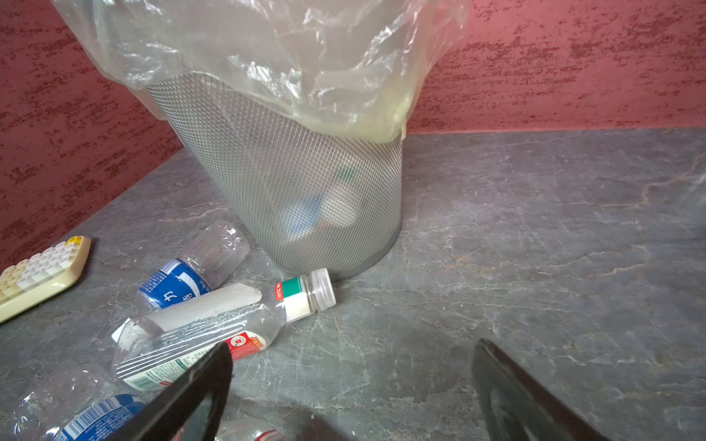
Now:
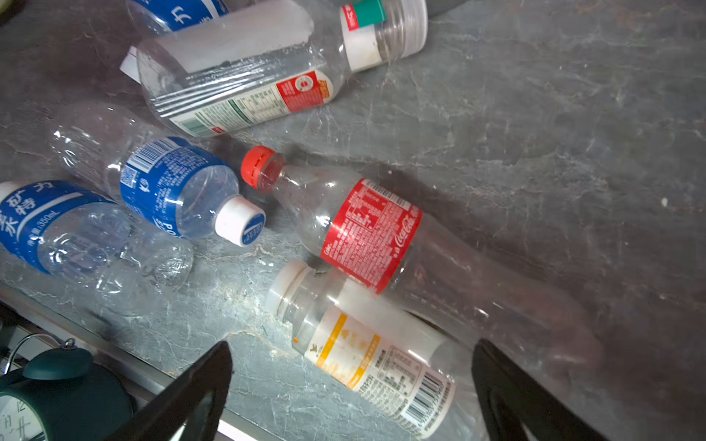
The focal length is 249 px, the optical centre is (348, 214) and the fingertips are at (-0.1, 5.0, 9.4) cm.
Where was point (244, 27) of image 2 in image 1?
[208, 302]
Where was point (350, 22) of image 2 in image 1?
[278, 295]
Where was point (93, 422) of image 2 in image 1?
out of view
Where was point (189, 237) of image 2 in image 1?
out of view
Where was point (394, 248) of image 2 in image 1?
out of view
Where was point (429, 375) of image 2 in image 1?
out of view
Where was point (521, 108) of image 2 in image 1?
[421, 344]
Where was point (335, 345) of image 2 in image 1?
out of view
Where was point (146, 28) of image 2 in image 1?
[144, 304]
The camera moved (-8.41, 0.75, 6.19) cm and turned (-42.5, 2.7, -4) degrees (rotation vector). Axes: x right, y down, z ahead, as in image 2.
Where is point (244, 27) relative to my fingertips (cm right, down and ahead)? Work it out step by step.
Match in image 1: (208, 302)
Lens distortion: small, but non-square pixels can throw off triangulation
Depth ≈ 17.0 cm
Right of the camera ≈ -7.2 cm
Down from the camera ≈ -12.0 cm
Offset = (right, down, depth) − fingertips = (-7.2, -12.0, 17.0) − (-0.1, 5.0, 9.4) = (-7.1, -17.0, 7.6) cm
Would closing now pinch that exact spot? no
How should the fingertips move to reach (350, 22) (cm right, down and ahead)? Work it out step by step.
Match in image 1: (278, 295)
Lens distortion: small
Without the rotation = (278, 295) rotated by (42.5, -2.7, 4) degrees = (262, 94)
Disparity in x = 262 − 350 = -88 px
Pixels from centre = 262 − 348 = -86 px
Depth = (focal length × move right − pixels from centre × move ahead) / disparity = (249 × (-8.41) − (-86) × 6.19) / (-88) = (-2094.09 − (-532.34)) / (-88) = -1561.75 / (-88) = 17.7 cm
Right of the camera ≈ 0.2 cm
Down from the camera ≈ -12.8 cm
Offset = (right, down, depth) − fingertips = (0.2, -12.8, 17.7) − (-0.1, 5.0, 9.4) = (0.3, -17.8, 8.3) cm
Would closing now pinch that exact spot? no
